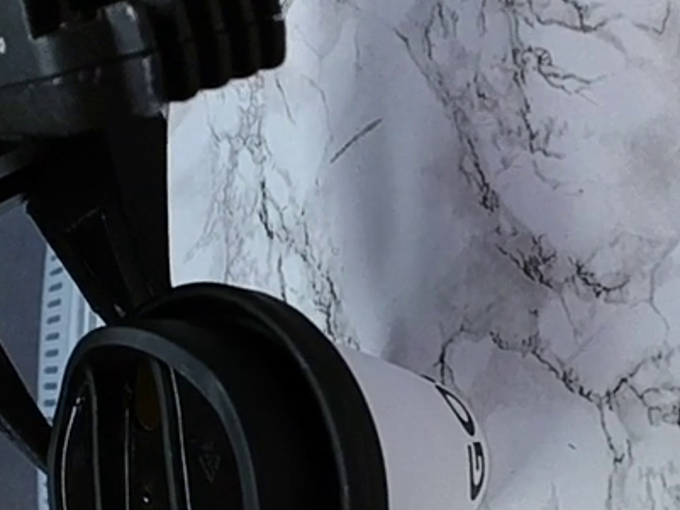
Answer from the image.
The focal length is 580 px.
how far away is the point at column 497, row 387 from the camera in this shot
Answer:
19.1 cm
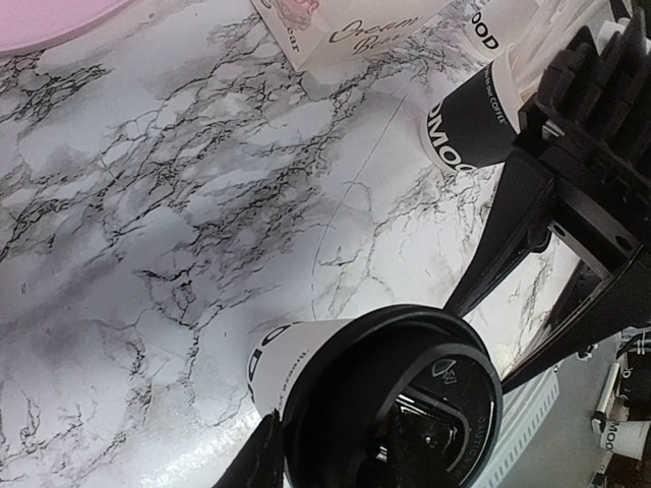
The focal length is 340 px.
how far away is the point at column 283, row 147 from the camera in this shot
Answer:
22.2 cm
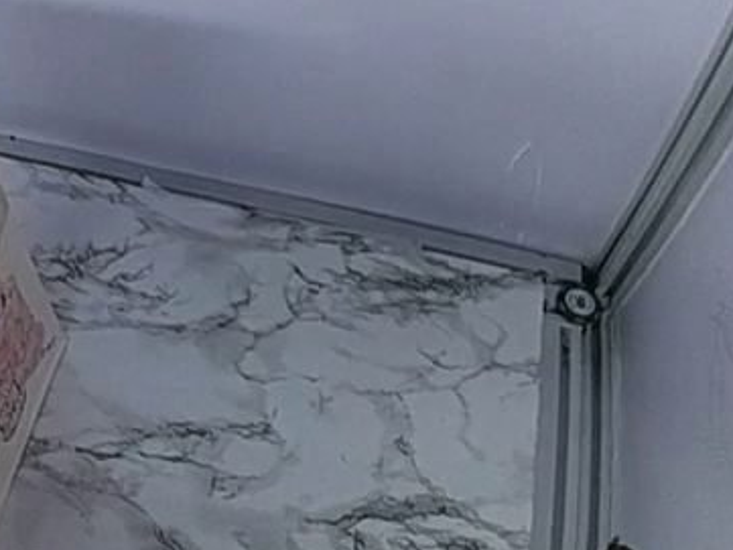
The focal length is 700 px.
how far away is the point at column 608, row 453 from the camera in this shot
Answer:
49.0 cm
